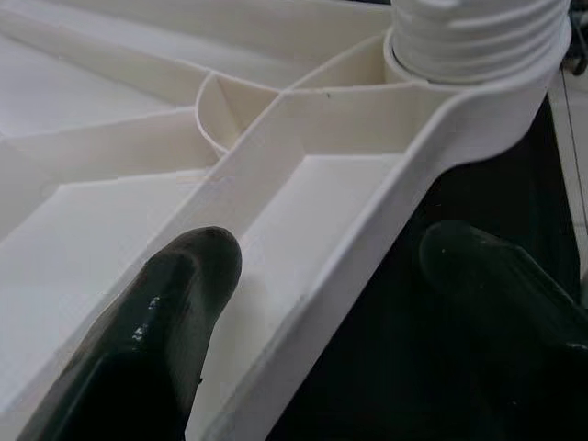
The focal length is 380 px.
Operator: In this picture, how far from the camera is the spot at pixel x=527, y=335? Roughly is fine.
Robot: 6 cm
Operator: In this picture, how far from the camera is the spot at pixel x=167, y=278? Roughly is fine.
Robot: 7 cm
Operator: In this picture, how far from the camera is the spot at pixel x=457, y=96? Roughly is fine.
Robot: 11 cm
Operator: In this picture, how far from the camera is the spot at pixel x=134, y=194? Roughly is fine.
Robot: 19 cm
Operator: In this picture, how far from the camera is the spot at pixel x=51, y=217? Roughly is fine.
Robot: 17 cm
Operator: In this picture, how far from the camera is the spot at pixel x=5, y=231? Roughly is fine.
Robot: 17 cm
